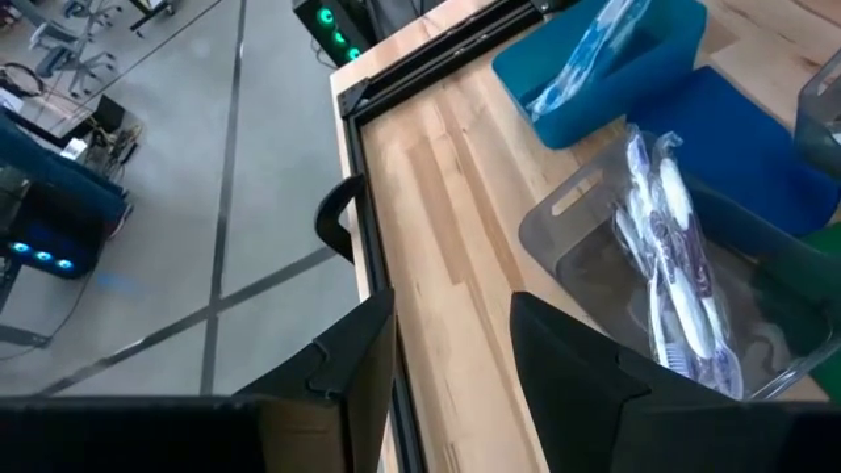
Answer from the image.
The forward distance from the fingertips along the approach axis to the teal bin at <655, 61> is 34.8 centimetres.
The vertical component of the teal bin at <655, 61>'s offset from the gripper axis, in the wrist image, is 7.9 centimetres up.
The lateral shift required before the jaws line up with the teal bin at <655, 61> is 21.3 centimetres to the right.
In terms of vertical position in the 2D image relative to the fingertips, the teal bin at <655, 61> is further up.
